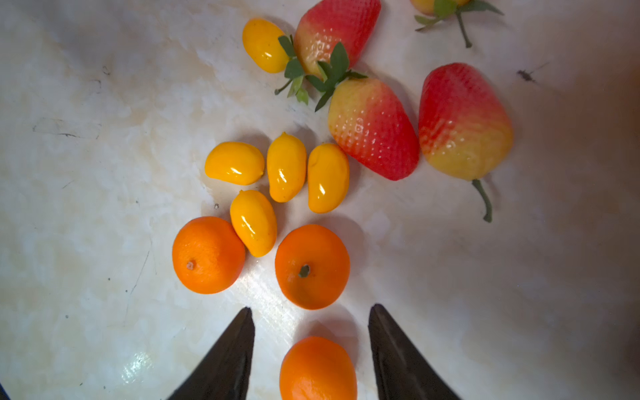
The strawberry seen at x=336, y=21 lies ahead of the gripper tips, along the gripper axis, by nine centimetres.
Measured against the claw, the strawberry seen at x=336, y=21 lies right.
